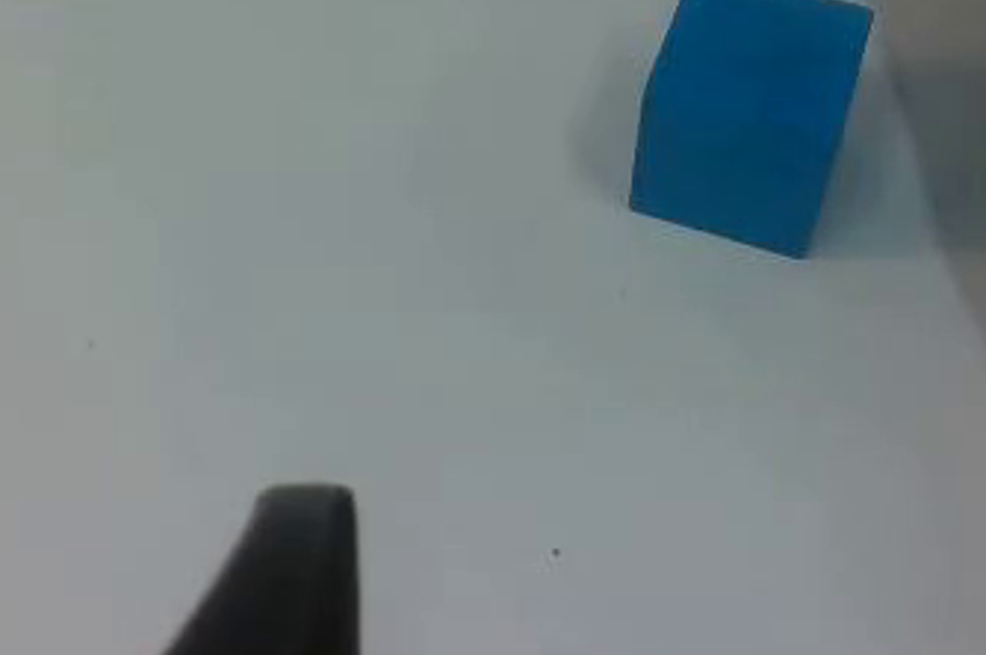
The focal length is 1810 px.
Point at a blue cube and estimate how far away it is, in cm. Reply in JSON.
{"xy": [760, 60], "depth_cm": 46.0}
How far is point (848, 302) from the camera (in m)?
0.473
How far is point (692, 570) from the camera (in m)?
0.426
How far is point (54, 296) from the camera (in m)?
0.479
